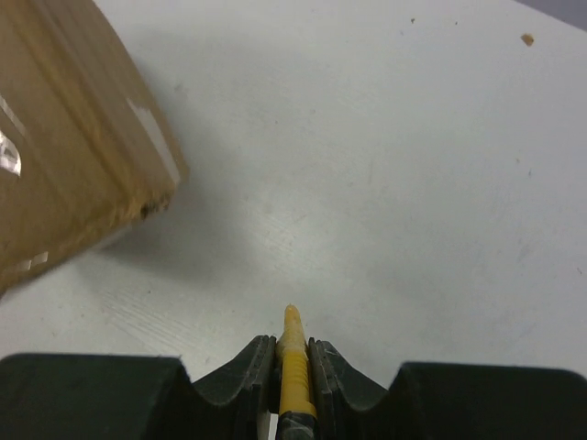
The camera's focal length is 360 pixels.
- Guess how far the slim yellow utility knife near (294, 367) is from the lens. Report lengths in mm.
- 112 mm
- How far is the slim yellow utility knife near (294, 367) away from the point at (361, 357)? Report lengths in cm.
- 23.7 cm
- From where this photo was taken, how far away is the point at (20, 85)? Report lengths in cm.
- 17.8 cm
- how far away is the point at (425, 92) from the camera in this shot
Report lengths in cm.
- 36.6 cm
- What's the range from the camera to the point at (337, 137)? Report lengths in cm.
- 36.0 cm
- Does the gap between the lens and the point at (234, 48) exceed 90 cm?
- No
